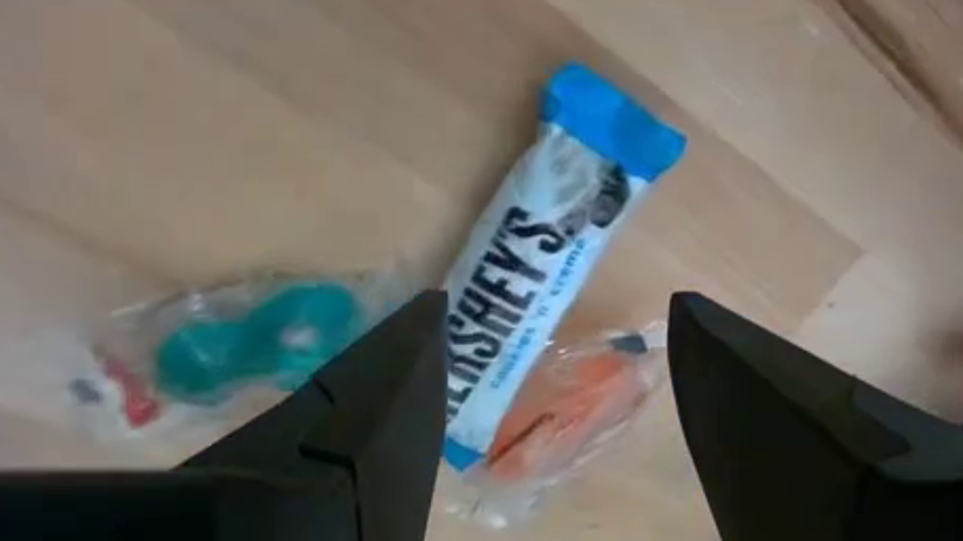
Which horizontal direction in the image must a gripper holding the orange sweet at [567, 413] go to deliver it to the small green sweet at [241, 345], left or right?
left

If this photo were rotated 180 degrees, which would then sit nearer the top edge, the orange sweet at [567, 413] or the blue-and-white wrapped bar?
the orange sweet

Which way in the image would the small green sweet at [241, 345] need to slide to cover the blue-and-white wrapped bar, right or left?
right

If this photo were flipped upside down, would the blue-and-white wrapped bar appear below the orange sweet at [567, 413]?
yes

